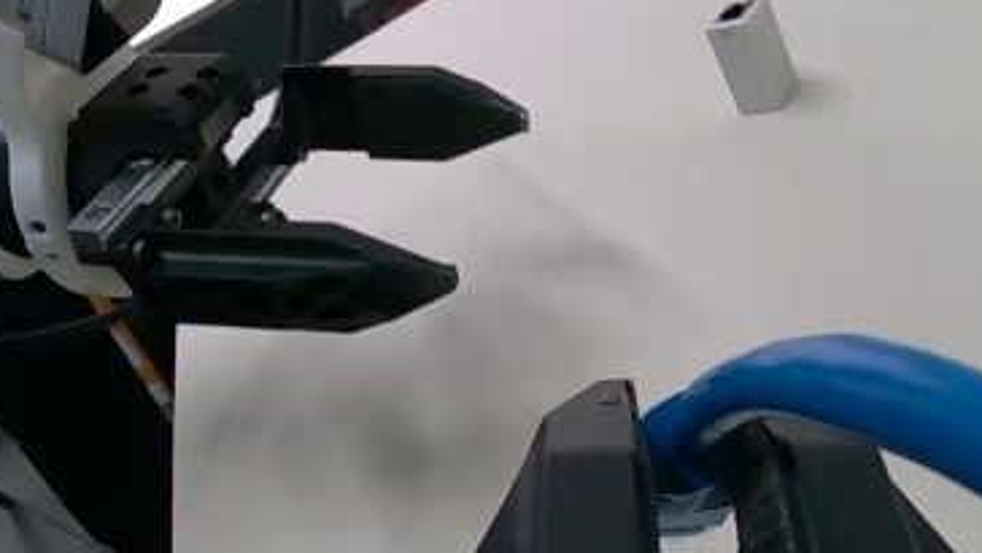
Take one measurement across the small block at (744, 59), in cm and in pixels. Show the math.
True size ~ 2.4 cm
Edges: (721, 69), (786, 43)
Apparent size = sqrt((786 - 721)**2 + (69 - 43)**2) = 70 px
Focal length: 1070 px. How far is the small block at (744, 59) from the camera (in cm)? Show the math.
Distance from the camera = focal length * true size / apparent size = 1070 * 2.4 / 70 = 36.7 cm
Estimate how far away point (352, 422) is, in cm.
32.8
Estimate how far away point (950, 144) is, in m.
0.302
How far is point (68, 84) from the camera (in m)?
0.280
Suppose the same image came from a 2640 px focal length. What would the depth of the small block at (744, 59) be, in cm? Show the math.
Distance from the camera = focal length * true size / apparent size = 2640 * 2.4 / 70 = 90.5 cm
